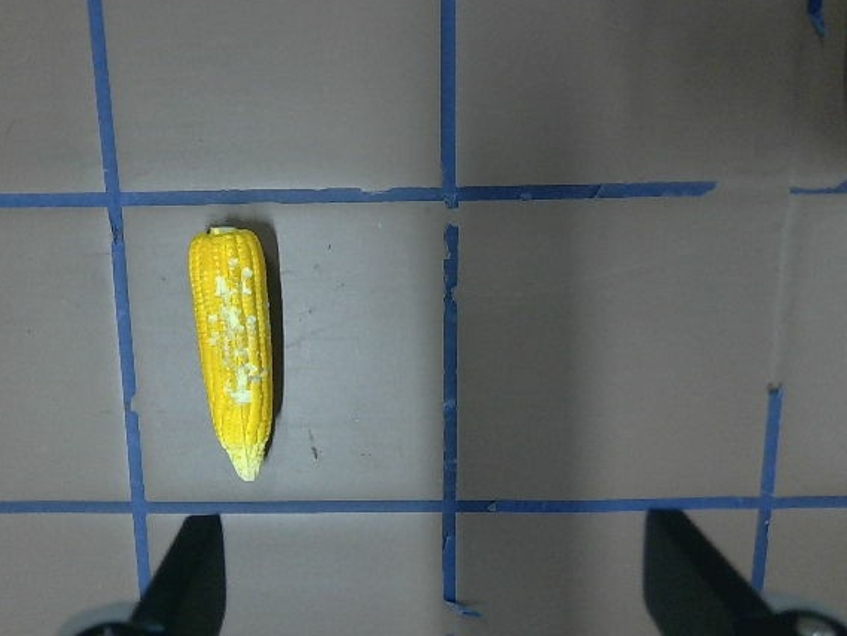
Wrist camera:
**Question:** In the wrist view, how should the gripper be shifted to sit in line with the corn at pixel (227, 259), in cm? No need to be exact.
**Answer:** left: 11, up: 4

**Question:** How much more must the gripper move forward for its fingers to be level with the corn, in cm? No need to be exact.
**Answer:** 29

